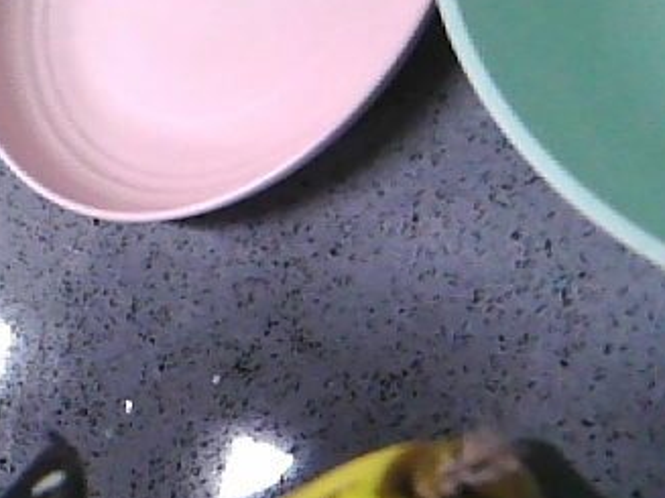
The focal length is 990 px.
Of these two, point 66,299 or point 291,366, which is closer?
point 291,366

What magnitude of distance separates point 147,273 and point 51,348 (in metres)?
0.05

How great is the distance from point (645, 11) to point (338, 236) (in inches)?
4.32

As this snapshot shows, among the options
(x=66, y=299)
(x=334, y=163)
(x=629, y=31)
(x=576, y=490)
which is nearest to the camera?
(x=576, y=490)

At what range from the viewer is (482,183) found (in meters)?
0.28

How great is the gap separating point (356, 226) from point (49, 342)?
122 millimetres

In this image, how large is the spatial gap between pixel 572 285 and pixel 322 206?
81 mm

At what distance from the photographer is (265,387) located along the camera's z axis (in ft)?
0.98

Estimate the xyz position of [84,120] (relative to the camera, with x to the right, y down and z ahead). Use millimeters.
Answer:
(-88, -45, 348)

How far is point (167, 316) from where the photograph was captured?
1.054 ft

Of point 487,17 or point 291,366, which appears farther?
point 291,366

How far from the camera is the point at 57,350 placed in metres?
0.34

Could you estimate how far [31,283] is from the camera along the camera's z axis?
1.160 ft

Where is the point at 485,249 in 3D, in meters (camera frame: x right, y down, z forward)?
(0.042, 0.000, 0.277)

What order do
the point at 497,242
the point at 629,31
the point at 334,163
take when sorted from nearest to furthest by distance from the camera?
the point at 629,31, the point at 497,242, the point at 334,163

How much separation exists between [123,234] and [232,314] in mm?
56

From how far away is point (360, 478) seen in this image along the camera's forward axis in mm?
95

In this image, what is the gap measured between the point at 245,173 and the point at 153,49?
7.7 cm

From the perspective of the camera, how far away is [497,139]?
283 mm

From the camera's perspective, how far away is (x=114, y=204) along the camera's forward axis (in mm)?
310

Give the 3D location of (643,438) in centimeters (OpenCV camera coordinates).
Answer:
(7.5, 4.5, 24.5)

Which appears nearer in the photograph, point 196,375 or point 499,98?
point 499,98

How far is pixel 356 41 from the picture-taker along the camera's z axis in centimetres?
30.3
